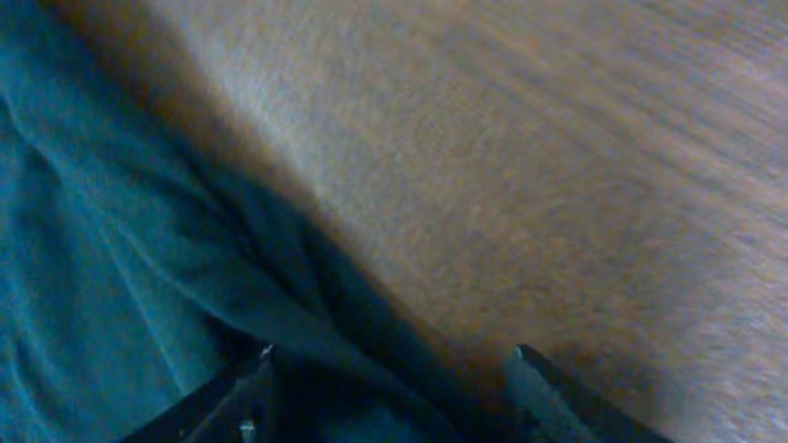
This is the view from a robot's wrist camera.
The camera's distance to the fabric located at (168,266) comes out to 4.4 inches.
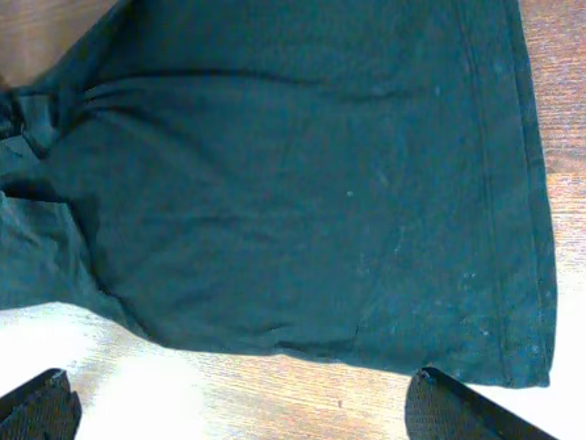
The camera's distance to the cloth located at (273,196) comes out to 13.3 inches.
